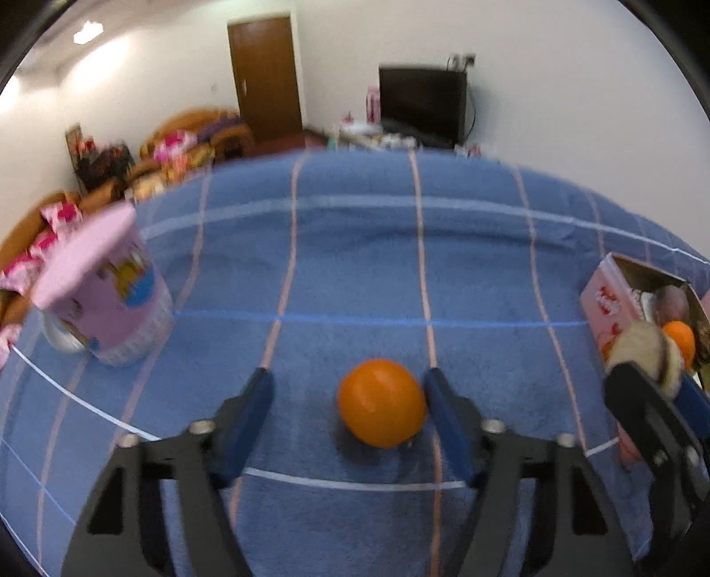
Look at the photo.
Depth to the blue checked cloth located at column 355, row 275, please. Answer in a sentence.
The camera sees the blue checked cloth located at column 355, row 275 at a depth of 18.5 centimeters.
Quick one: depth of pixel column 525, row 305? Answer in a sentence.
The distance from the camera to pixel column 525, row 305 is 16.5 centimeters.
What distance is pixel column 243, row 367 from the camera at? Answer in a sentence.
The z-distance from the camera to pixel column 243, row 367 is 14.7 centimeters.
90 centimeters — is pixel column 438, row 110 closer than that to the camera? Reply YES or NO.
NO.
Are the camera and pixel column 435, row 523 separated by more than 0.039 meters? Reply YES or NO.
YES.
